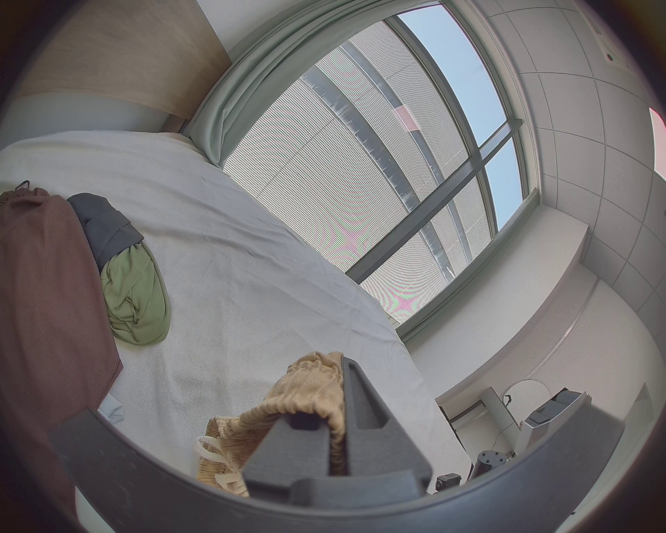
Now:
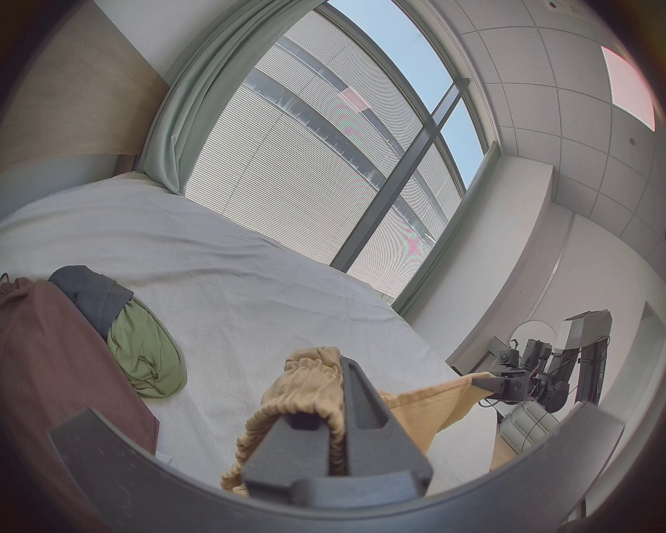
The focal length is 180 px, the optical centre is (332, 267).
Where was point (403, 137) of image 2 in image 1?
[446, 166]
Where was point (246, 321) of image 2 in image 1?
[246, 300]
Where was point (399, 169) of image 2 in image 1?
[435, 196]
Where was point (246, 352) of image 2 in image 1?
[235, 329]
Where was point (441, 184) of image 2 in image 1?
[473, 220]
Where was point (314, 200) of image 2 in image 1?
[345, 206]
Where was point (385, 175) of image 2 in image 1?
[420, 199]
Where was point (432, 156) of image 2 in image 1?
[471, 190]
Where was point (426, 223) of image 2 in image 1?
[450, 257]
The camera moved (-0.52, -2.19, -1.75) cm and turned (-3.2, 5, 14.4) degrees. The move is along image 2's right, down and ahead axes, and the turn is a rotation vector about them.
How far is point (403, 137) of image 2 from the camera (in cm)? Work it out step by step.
In image 1: (446, 166)
Lens distortion: too large to triangulate
Estimated depth ≈ 134.7 cm
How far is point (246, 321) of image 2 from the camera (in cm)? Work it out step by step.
In image 1: (246, 300)
Lens distortion: too large to triangulate
Estimated depth ≈ 37.9 cm
